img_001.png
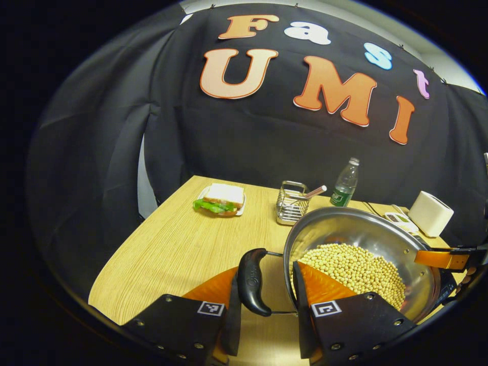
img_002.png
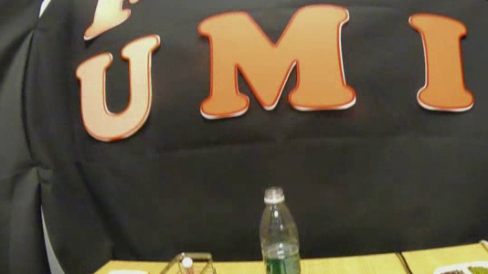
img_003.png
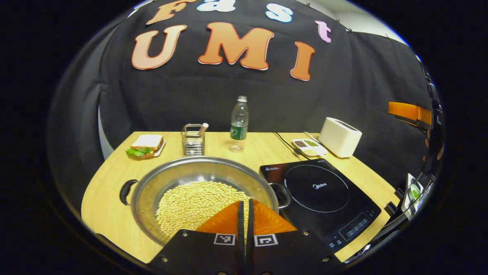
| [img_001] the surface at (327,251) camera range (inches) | 8.8 |
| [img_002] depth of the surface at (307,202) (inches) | 24.8 |
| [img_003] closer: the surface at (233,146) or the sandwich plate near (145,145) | sandwich plate near (145,145) |
